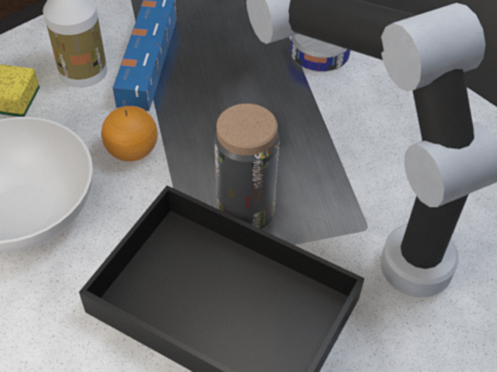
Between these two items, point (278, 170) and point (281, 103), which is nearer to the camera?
point (278, 170)

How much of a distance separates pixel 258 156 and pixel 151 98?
0.281 m

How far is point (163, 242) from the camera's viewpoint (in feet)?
2.753

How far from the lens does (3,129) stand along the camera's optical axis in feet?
2.876

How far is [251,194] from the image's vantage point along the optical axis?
0.790m

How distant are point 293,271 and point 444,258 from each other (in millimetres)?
164

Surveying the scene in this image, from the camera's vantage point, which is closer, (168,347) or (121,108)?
(168,347)

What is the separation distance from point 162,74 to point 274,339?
430 mm

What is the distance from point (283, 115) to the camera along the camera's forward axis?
38.19 inches

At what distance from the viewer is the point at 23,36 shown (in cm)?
106.3

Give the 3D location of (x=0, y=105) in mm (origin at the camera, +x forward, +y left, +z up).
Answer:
(949, 320, 105)

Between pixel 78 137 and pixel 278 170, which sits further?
pixel 278 170

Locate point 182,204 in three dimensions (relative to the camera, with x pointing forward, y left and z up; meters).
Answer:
(0.842, 0.076, -0.021)

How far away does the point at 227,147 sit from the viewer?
2.443 feet

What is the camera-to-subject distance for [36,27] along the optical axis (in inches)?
42.33

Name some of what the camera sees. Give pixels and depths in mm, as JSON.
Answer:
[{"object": "tray", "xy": [220, 291], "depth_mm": 800}, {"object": "box", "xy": [145, 54], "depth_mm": 984}]

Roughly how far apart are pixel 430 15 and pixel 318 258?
28.1cm

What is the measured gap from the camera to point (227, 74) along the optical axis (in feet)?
3.342
